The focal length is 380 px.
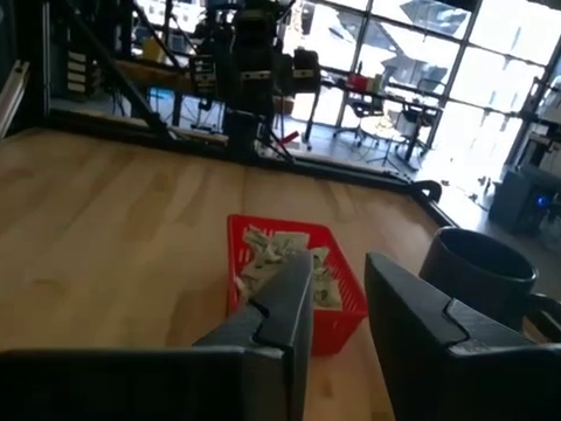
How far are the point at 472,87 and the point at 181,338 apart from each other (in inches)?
201.23

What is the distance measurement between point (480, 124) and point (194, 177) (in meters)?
4.895

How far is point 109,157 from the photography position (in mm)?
633

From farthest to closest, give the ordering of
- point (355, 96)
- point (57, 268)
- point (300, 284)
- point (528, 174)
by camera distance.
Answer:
point (355, 96)
point (528, 174)
point (57, 268)
point (300, 284)

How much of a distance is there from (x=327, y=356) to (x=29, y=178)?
0.440 meters

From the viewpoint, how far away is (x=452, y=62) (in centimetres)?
441.9

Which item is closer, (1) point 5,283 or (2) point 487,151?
(1) point 5,283

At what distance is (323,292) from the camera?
310 millimetres

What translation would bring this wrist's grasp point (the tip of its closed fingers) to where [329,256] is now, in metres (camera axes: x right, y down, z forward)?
(0.031, 0.030, 0.284)

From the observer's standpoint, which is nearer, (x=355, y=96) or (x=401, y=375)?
(x=401, y=375)

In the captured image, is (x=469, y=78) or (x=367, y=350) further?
(x=469, y=78)

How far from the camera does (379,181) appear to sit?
779 millimetres

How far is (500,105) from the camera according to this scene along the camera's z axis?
4.495 metres

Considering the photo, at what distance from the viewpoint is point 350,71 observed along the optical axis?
4402mm

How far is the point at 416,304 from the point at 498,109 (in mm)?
5342

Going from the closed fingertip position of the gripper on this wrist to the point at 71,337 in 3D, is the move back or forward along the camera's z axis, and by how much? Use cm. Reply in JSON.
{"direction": "forward", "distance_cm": 18.4}

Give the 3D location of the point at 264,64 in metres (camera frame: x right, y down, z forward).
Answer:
(-0.021, -0.201, 0.527)

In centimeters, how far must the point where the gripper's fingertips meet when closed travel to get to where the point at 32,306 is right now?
30.1

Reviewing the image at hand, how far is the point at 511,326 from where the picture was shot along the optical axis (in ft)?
1.144

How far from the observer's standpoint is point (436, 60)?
443.9 cm

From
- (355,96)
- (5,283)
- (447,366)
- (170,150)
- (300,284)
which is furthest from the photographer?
(355,96)

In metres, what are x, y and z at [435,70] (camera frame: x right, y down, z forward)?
(1.895, -1.708, 4.475)

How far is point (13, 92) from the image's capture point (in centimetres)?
62.8

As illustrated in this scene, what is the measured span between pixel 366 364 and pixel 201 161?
0.498m

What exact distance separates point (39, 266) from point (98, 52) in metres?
0.445

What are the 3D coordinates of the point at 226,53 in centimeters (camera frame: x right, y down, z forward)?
(-7.3, -21.5, 52.3)

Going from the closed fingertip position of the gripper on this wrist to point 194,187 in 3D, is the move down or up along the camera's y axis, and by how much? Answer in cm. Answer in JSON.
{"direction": "up", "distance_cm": 5.3}
